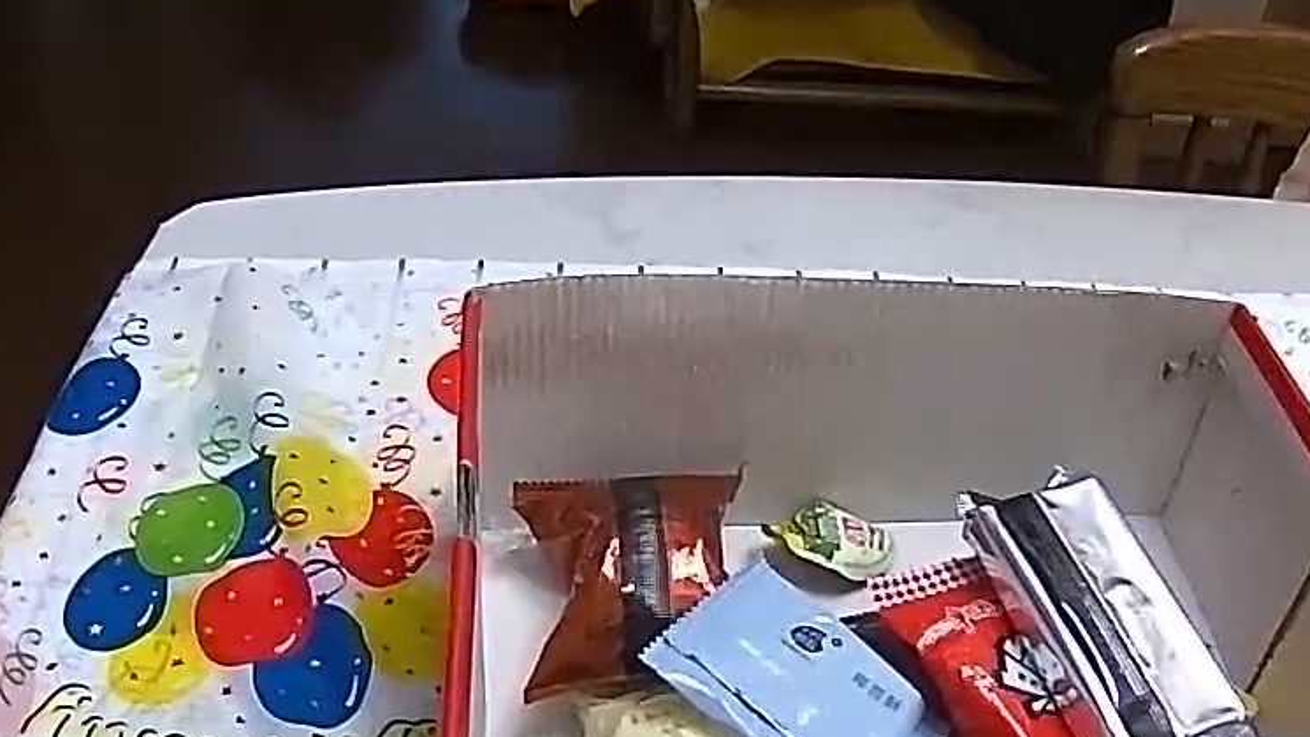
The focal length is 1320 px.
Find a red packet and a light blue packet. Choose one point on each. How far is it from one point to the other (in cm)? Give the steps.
Red packet: at (1006, 709), depth ~ 38.4 cm
Light blue packet: at (804, 692), depth ~ 38.1 cm
Offset in the image plane ~ 6.0 cm
Depth offset = 38.4 - 38.1 = 0.3 cm
Straight-line distance = sqrt(offset in the image plane**2 + depth offset**2) = sqrt(6.0**2 + 0.3**2) = 6.0 cm
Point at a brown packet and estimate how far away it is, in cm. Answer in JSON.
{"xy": [628, 569], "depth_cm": 40.3}
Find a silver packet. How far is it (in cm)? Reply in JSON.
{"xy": [1103, 639], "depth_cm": 38.4}
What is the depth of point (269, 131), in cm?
211.8
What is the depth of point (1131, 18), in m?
2.13
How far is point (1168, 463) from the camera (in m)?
0.52
